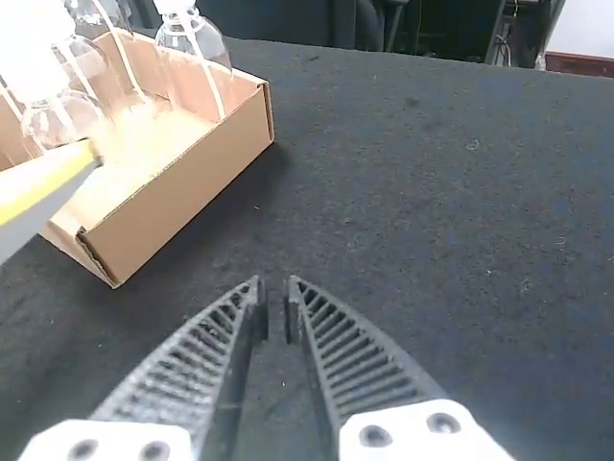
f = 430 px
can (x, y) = no can in view
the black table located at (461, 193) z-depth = 11.5 inches
